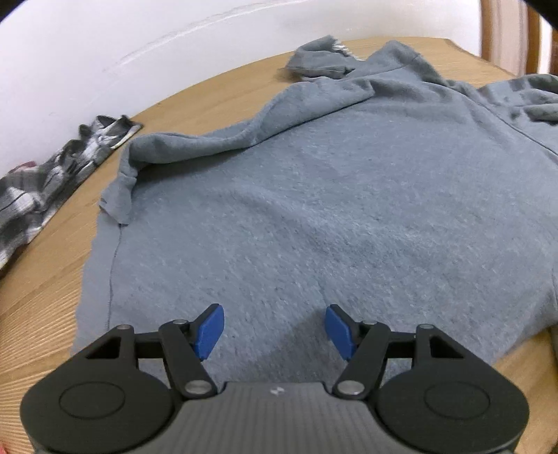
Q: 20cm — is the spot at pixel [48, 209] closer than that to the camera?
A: no
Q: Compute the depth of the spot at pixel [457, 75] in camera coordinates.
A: 35.9cm
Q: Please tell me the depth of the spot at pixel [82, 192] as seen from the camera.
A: 39.5cm
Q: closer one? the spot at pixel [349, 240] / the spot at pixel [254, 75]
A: the spot at pixel [349, 240]
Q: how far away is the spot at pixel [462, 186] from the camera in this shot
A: 19.5cm
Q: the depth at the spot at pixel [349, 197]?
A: 21.9cm
